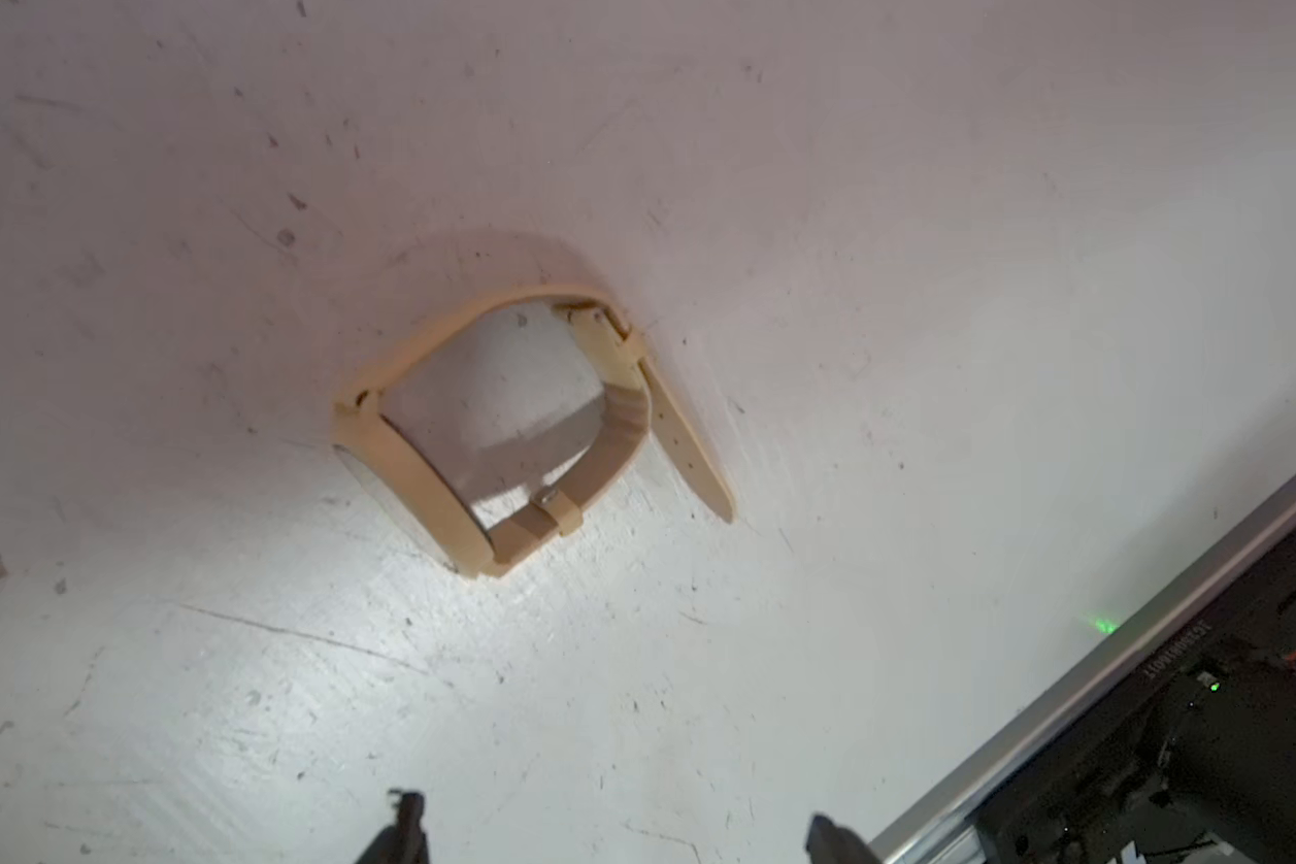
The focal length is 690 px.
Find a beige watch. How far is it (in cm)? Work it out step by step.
Pixel: (639, 406)
Opposite edges: (414, 517), (659, 375)
Size in pixels = √((659 - 414)² + (517 - 375)²) = 283 px
True size ≈ 5.8 cm
Distance = focal length · true size / size in pixels = 690 · 5.8 / 283 = 14.1 cm
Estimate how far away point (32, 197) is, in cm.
11.0
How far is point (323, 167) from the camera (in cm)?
12.3
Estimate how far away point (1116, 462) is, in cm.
22.7
